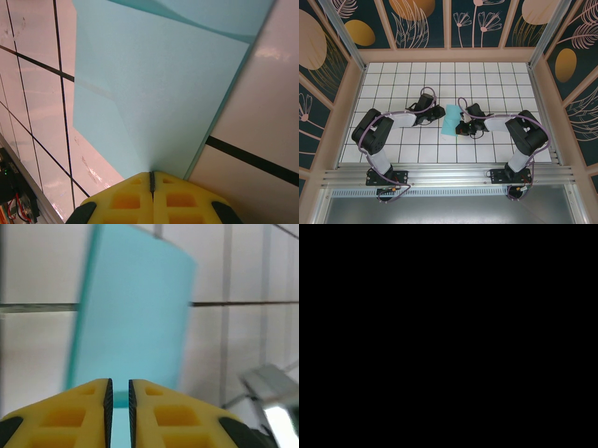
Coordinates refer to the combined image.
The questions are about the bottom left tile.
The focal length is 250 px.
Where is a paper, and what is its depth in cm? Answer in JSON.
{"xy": [131, 317], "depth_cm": 15.3}
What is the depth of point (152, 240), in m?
0.16
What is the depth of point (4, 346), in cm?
10.4
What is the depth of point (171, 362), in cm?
18.1
